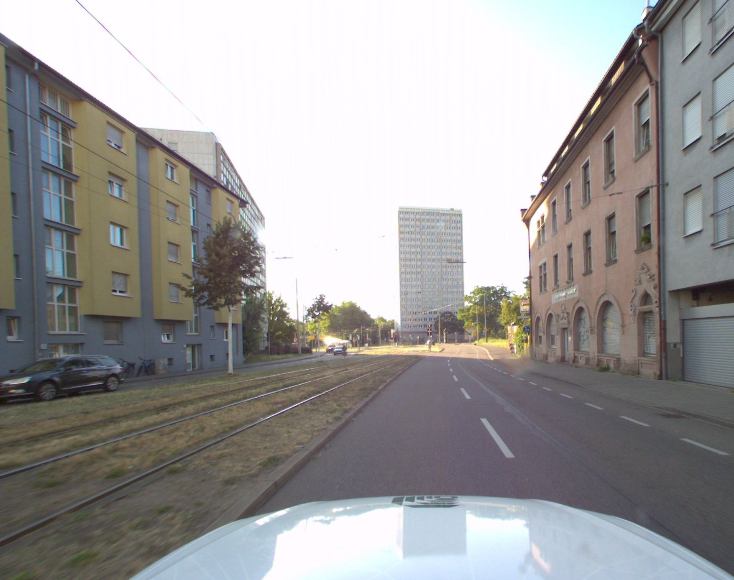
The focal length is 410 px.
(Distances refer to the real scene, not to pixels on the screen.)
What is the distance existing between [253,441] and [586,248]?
2041cm

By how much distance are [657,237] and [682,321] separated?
3071 mm

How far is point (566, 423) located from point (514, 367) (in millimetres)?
19427

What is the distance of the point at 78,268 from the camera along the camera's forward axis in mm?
24064

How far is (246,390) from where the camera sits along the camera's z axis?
13275 millimetres

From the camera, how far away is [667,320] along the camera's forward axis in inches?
494

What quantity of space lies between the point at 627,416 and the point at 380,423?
5.18 meters

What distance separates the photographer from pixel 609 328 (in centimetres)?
1787

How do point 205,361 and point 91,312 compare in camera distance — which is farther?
point 205,361

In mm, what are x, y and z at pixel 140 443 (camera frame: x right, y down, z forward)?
(-3164, 2180, 6009)

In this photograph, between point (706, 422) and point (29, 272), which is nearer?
point (706, 422)

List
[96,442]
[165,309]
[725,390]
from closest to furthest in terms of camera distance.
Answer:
[96,442] → [725,390] → [165,309]

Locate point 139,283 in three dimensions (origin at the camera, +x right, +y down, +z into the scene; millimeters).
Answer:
(-13773, -194, 27412)

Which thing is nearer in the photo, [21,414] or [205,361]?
[21,414]

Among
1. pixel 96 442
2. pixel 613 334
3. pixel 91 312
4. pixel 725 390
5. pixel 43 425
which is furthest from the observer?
pixel 91 312

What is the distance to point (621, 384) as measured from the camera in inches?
501

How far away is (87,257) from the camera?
24.0 m

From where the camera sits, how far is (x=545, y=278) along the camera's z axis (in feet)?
95.9

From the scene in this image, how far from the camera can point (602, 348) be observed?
730 inches

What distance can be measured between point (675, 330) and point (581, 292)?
28.8 ft

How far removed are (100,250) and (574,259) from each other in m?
26.7

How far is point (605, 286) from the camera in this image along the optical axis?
1779 cm

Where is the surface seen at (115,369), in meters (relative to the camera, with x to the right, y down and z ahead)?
(-10.19, 3.35, 17.97)
